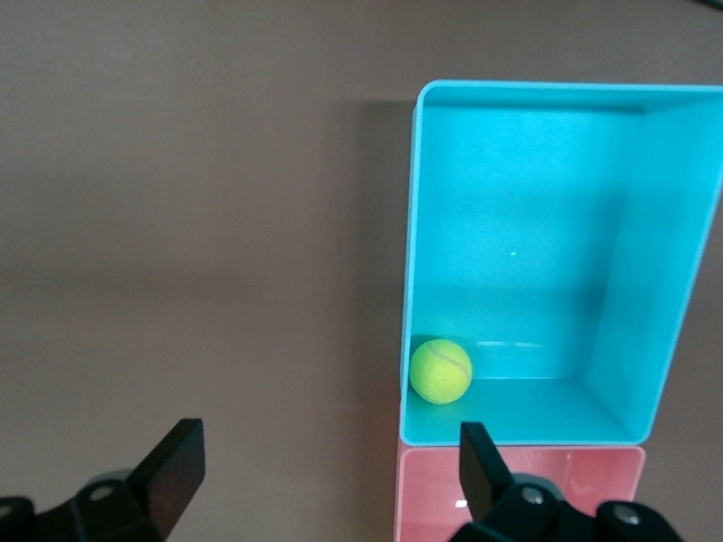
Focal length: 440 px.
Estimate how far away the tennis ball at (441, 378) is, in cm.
46.1
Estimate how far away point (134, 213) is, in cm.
42.3
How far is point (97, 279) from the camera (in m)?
0.446
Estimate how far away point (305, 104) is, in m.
0.392
